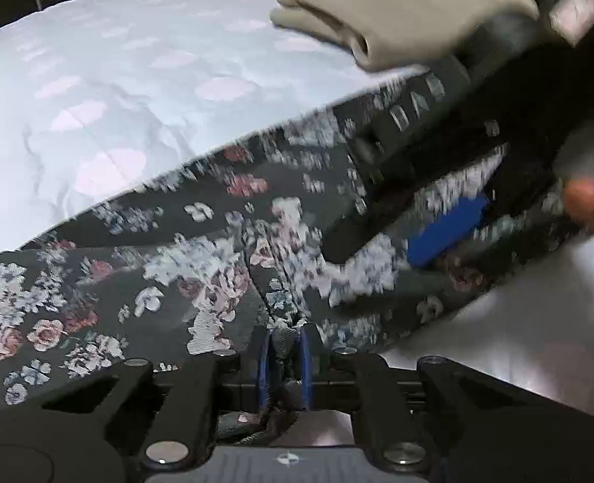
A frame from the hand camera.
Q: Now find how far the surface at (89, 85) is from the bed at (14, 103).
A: approx. 0.12 m
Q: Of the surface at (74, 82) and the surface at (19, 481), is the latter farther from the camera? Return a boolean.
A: false
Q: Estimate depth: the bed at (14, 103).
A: approx. 0.39 m
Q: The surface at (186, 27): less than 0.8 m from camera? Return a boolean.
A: true
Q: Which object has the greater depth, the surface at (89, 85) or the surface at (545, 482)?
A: the surface at (89, 85)
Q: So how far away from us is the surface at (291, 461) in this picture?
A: approx. 0.06 m
